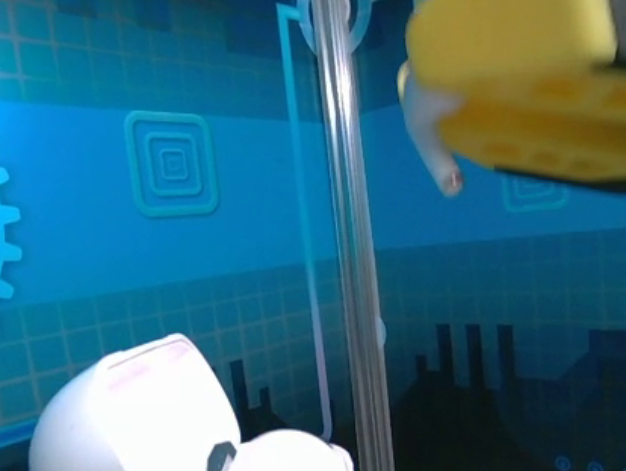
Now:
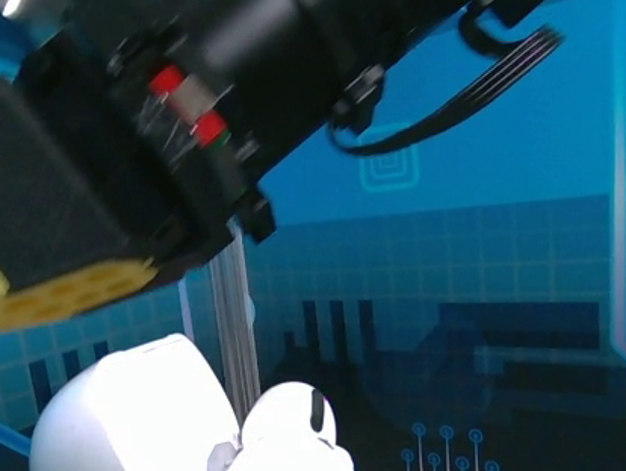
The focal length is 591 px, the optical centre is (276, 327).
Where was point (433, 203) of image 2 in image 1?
[584, 224]
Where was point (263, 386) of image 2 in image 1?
[392, 410]
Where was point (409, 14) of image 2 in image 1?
moved
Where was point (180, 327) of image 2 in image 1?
[311, 348]
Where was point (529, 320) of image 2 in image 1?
out of view
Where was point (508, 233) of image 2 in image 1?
out of view
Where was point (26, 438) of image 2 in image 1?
hidden
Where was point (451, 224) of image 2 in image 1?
[605, 246]
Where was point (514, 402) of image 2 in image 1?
out of view
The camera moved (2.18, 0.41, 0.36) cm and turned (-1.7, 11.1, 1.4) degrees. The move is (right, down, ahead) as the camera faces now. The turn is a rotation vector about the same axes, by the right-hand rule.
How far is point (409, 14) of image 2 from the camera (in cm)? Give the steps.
Match in image 1: it moved, so can't triangulate
Depth ≈ 15.8 cm
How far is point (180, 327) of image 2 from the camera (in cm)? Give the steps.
Match in image 1: (311, 348)
Lens distortion: small
Corrected for the turn = (311, 348) rotated by (1.7, -11.1, -1.4) degrees = (196, 331)
Disparity in x = 196 − 180 = 16 px
Pixels from centre = 196 − 276 = -80 px
Depth = (focal length × move right − pixels from centre × move ahead) ÷ disparity = (591 × 2.18 − (-80) × 0.36) ÷ 16 = (1288.38 − (-28.8)) ÷ 16 = 1317.18 ÷ 16 = 82.3 cm
